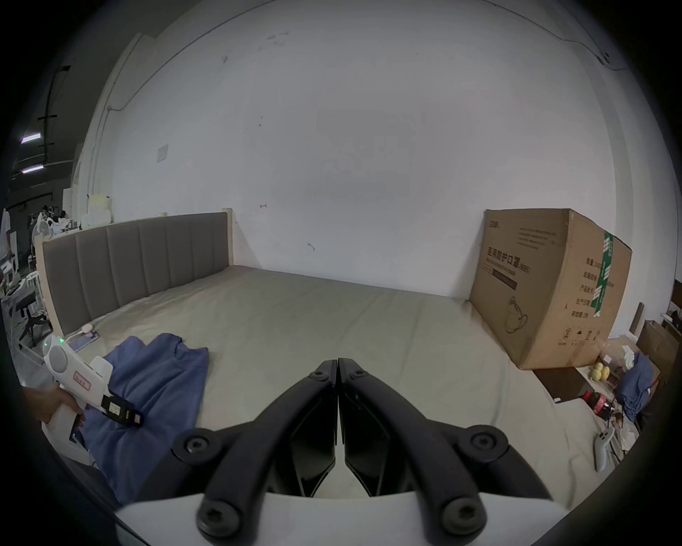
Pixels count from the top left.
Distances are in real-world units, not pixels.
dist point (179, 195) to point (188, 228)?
Approximately 81.6 centimeters.
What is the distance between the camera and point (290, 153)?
Around 101.6 centimeters.
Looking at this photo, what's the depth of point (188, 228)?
I'd estimate 86.3 centimeters.
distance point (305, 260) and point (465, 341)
91.3 centimeters
